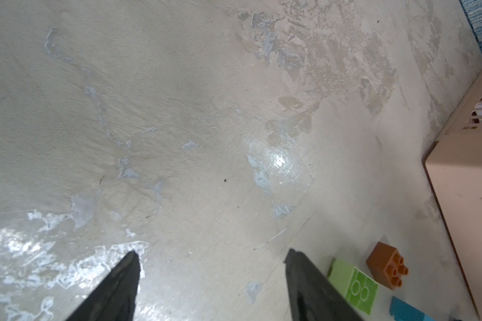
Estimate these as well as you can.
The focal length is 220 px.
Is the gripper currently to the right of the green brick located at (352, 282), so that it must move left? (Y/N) N
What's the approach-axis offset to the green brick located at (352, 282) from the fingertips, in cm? 6.8 cm
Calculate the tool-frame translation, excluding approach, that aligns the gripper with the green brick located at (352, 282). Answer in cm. 12.9 cm to the right / 12.4 cm down
